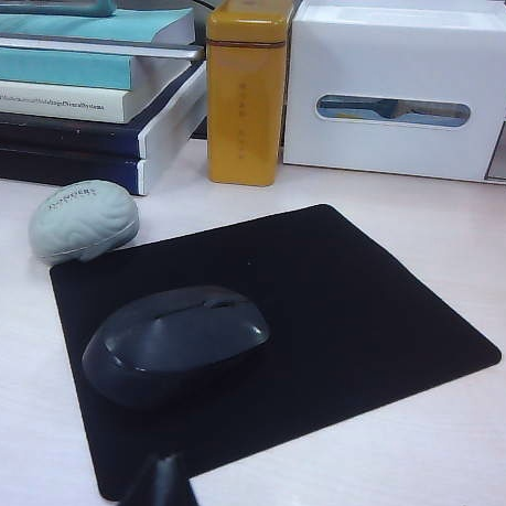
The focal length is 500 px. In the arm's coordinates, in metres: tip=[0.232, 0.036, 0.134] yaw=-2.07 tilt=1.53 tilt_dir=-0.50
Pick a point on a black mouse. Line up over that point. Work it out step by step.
Black mouse: pixel (165, 344)
Going straight down, the gripper lands: below the image
Gap right in the image ≈ -0.017 m
Gap up in the image ≈ 0.121 m
Image right, in the arm's axes = (cos(yaw), sin(yaw)) = (cos(-2.07), sin(-2.07)) = (-0.479, -0.878)
Image up, in the arm's axes = (-sin(yaw), cos(yaw)) = (0.878, -0.479)
Move = gap right × image right + gap up × image up = -0.017 × (-0.479, -0.878) + 0.121 × (0.878, -0.479) = (0.114, -0.043) m
Target = tip + move = (0.232, 0.036) + (0.114, -0.043) = (0.346, -0.007) m
Length of the move = √(0.114² + (-0.043)²) = 0.122 m
Lined up to begin with (within 0.02 m)? 0.122 ≥ 0.02, so no
